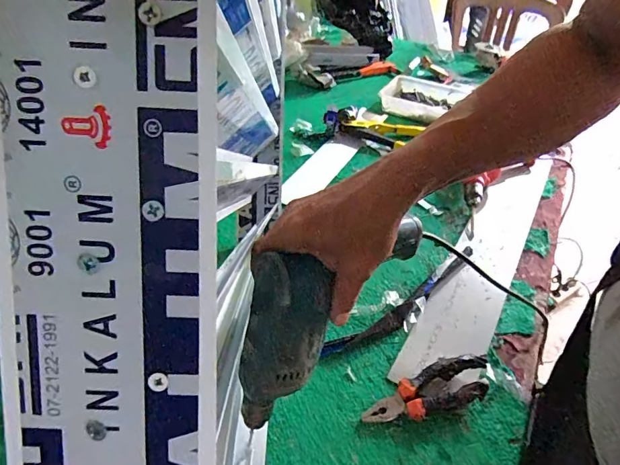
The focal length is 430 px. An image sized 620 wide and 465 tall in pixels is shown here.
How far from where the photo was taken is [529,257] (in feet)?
2.405

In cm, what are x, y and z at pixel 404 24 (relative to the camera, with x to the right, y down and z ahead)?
(52.0, -114.5, 233.9)

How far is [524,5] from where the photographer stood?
5.421 feet

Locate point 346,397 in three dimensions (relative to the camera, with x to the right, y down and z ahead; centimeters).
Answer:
(4.6, 20.6, 53.0)

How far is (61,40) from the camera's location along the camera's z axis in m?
0.134

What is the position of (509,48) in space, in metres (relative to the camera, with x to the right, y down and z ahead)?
(0.778, -0.721, 1.659)

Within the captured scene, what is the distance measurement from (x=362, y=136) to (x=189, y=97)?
919 millimetres

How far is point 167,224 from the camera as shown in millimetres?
144

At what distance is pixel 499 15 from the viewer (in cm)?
171.2

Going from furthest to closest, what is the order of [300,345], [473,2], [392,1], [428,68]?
[392,1], [473,2], [428,68], [300,345]

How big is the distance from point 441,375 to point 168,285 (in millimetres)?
482

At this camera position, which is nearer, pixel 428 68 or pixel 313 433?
pixel 313 433

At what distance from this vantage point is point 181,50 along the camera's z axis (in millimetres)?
135

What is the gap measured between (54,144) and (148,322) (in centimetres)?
6.7

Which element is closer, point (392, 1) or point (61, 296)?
point (61, 296)

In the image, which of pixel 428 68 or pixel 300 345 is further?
pixel 428 68

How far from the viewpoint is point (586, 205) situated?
5.071 feet

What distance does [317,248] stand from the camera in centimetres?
33.0

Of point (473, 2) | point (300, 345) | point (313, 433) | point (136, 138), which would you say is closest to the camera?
point (136, 138)

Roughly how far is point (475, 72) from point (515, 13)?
0.430 metres

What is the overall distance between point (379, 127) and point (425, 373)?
69.2 cm

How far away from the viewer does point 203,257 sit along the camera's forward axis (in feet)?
0.484

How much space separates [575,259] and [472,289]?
111.8 centimetres
